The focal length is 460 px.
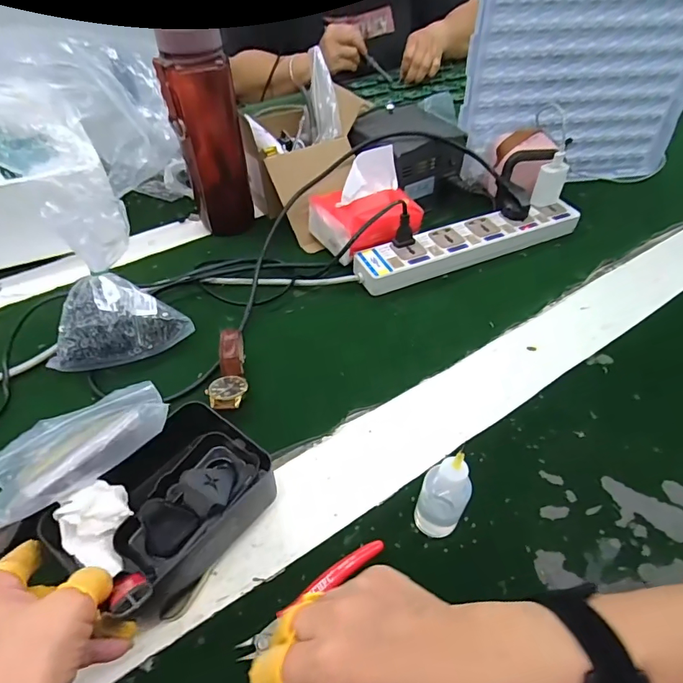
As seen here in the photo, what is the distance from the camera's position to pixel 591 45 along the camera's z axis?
657 millimetres

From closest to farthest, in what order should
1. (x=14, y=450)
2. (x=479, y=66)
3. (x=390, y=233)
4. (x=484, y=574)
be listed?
(x=484, y=574) < (x=14, y=450) < (x=390, y=233) < (x=479, y=66)

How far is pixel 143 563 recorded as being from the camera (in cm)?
30.7

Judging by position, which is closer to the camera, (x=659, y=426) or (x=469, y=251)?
(x=659, y=426)

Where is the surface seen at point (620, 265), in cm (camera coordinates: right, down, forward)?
(36.2, -9.5, 60.2)

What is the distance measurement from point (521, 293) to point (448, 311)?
0.107 m

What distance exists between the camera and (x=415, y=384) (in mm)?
468

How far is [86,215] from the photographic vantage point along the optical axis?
1.477ft

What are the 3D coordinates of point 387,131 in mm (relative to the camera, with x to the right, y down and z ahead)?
(64, -278, 660)

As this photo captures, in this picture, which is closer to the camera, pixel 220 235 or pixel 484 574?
pixel 484 574

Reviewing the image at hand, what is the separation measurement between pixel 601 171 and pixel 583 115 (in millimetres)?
96

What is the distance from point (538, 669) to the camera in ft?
0.615

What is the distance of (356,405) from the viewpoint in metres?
0.450

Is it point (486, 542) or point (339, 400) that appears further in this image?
point (339, 400)

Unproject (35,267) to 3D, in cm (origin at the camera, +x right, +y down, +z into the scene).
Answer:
(-38.7, -9.0, 60.4)

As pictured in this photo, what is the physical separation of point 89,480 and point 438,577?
0.867ft

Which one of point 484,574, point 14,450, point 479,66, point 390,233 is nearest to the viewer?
point 484,574

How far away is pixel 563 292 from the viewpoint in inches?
22.03

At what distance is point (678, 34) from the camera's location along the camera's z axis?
0.669 meters

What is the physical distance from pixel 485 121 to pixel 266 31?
24.76 inches

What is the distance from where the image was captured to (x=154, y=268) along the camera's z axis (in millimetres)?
598

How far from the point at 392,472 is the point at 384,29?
109.5cm

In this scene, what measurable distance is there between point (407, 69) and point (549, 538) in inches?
37.97
